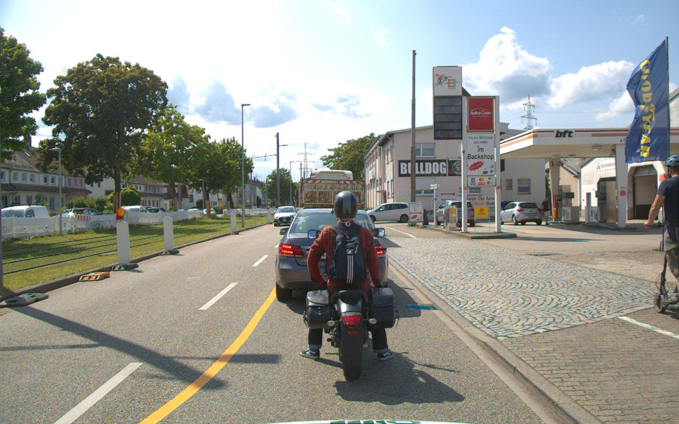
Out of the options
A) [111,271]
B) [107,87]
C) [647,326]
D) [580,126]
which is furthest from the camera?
[107,87]

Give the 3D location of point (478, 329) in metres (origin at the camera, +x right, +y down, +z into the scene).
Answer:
(1.64, 1.42, 7.02)

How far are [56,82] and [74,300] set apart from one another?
35.8 metres

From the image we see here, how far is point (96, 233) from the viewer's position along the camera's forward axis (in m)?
34.2

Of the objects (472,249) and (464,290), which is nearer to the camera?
(464,290)

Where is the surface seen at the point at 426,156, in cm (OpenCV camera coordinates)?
(720, -442, 5053)

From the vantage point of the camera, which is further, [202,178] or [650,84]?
[202,178]

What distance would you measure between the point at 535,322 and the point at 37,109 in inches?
1003

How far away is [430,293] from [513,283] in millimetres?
1787

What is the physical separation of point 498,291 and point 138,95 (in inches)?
1389

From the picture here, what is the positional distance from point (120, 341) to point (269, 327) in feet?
5.94

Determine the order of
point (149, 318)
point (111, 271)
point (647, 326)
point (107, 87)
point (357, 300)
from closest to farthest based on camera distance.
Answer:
point (357, 300)
point (647, 326)
point (149, 318)
point (111, 271)
point (107, 87)

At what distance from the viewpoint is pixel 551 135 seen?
29198mm

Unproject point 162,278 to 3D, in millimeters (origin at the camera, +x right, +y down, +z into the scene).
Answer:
(-4047, 1471, 12630)

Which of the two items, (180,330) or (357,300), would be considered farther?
(180,330)

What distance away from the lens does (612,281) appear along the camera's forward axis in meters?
10.4

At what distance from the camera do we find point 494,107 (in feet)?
86.4

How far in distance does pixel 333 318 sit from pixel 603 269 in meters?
9.27

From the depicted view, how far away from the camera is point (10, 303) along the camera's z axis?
9536mm

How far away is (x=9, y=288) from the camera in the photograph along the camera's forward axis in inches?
421

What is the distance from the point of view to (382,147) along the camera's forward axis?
6019cm

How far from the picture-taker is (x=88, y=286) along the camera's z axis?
1187 cm

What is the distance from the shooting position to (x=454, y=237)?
24.4 m
